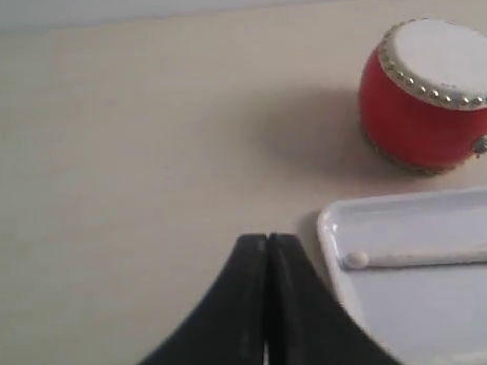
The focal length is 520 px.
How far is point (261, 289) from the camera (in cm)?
9.1
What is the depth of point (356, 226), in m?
0.467
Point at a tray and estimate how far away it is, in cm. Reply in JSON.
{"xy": [423, 312], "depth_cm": 41.9}
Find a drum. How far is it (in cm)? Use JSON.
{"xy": [436, 80], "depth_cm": 45.2}
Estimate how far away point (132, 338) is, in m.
0.391
